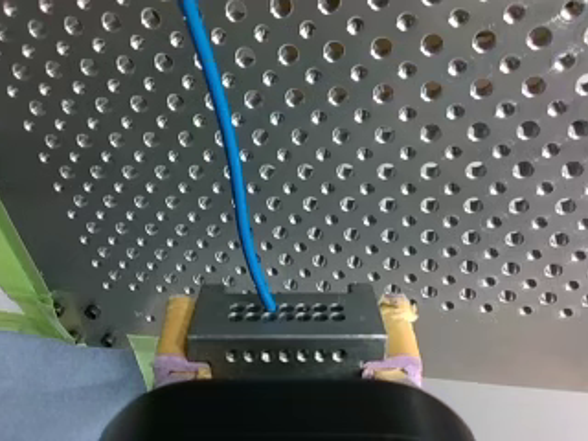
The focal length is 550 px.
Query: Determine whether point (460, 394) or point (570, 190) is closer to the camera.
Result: point (570, 190)
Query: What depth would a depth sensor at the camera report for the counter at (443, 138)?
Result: roughly 25 cm
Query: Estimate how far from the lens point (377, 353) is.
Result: roughly 11 cm
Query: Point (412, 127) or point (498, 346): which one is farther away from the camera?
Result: point (498, 346)
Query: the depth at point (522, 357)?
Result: roughly 33 cm
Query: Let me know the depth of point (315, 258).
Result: roughly 32 cm
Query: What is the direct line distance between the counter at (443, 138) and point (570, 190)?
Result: roughly 6 cm
